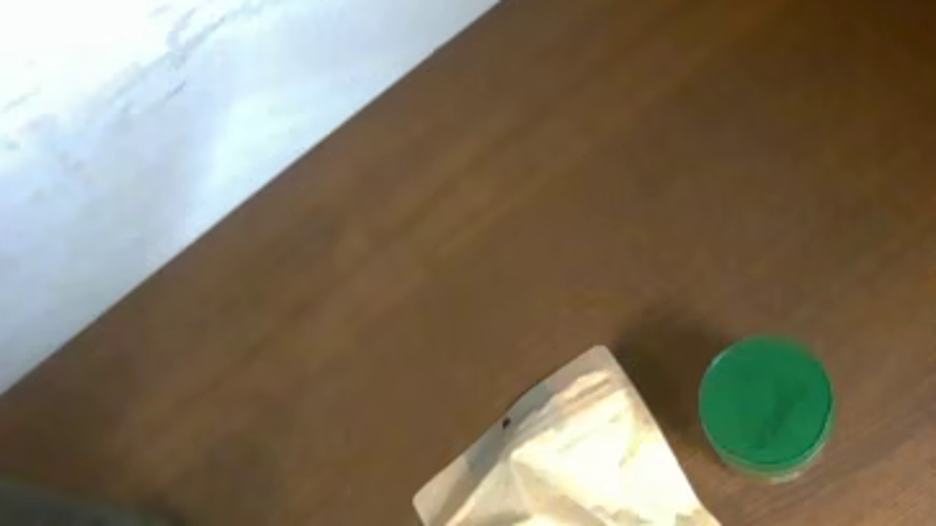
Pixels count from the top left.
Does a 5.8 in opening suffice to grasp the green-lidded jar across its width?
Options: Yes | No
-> Yes
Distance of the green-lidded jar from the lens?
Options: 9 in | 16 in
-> 16 in
